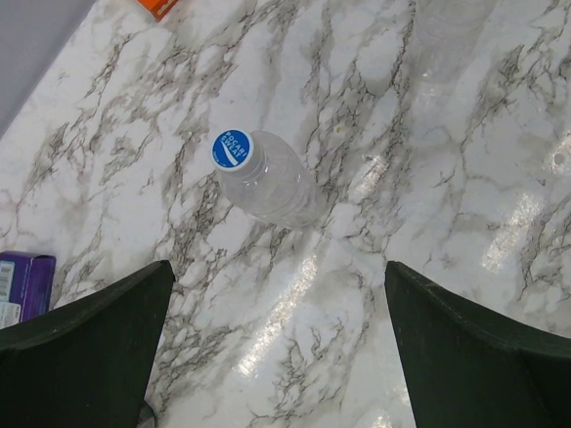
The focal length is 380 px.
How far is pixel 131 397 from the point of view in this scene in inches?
4.46

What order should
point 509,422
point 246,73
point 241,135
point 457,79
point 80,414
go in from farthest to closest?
point 246,73, point 457,79, point 241,135, point 80,414, point 509,422

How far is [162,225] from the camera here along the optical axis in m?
0.47

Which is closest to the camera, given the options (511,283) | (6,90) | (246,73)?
(511,283)

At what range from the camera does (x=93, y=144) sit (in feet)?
1.65

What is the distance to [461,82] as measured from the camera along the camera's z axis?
1.391 ft

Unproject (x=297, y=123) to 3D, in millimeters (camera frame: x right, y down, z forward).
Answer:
(15, -107, 454)

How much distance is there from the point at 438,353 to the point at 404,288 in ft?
0.10

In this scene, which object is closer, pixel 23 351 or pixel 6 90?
pixel 23 351

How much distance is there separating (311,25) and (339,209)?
0.23 m

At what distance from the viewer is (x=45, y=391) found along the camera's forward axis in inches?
2.95

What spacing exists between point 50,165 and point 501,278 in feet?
1.86

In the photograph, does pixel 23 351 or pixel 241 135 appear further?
pixel 241 135

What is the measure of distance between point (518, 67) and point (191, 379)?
0.51 metres

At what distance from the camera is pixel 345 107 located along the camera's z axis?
44.6cm

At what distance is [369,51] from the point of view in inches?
17.63

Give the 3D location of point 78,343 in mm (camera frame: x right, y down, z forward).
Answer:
(-47, 29, 86)

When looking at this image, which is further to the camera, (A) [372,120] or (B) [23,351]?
(A) [372,120]

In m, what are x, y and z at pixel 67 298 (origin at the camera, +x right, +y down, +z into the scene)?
(-0.276, 0.107, 0.485)

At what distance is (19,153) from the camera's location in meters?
0.52

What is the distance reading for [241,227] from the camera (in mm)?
453

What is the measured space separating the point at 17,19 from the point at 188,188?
0.951 ft

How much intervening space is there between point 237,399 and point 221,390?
0.02m
